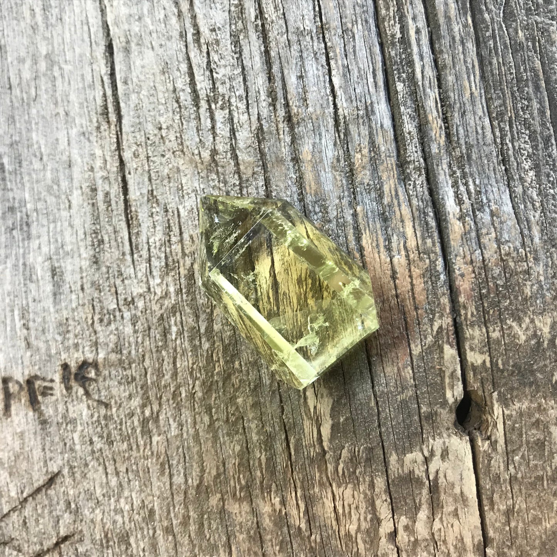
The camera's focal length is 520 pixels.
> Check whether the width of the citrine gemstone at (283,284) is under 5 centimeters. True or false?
true
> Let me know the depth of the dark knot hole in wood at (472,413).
about 10.4 centimeters
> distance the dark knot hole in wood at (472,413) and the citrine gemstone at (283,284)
about 4.7 centimeters
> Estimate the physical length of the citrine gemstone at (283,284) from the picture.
about 3.8 centimeters
